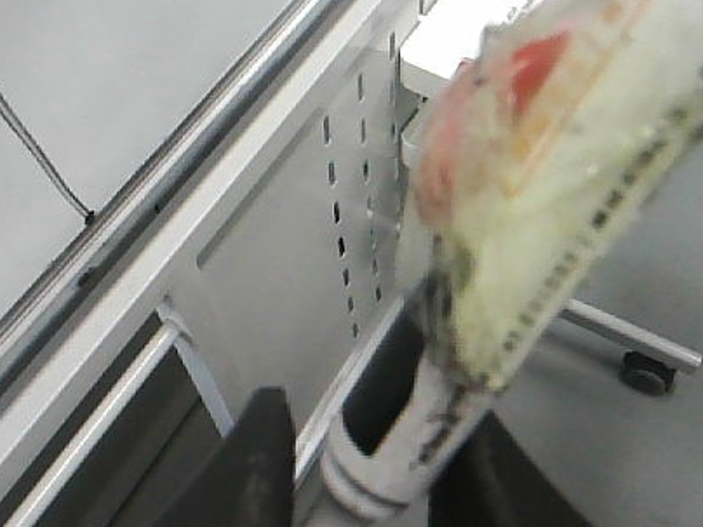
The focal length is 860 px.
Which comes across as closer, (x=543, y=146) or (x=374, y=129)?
(x=543, y=146)

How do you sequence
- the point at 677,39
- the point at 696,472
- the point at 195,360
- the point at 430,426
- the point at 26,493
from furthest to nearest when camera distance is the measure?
the point at 696,472
the point at 195,360
the point at 26,493
the point at 430,426
the point at 677,39

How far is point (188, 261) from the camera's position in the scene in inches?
15.78

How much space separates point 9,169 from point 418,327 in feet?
0.715

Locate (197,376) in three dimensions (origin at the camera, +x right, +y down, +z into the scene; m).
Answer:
(-0.085, 0.062, 0.484)

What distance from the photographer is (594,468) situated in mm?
1121

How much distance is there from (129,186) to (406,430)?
0.259 meters

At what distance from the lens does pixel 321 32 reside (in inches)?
17.19

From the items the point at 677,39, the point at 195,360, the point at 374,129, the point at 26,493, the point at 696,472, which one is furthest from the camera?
the point at 696,472

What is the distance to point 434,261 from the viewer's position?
9.7 centimetres

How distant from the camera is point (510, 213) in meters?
0.088

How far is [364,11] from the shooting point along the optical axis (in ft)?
1.519

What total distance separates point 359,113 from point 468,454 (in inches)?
18.00

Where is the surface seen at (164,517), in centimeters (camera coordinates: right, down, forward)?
(-1.7, 2.3, 8.2)

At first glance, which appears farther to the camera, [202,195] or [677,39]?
[202,195]

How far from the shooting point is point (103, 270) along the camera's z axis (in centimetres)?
35.3

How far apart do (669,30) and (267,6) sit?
1.049 feet

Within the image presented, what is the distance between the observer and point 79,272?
0.330 m

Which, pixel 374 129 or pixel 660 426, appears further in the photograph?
pixel 660 426

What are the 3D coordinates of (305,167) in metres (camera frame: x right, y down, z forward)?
(-0.027, -0.056, 0.496)

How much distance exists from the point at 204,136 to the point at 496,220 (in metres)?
0.295

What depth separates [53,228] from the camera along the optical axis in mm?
312
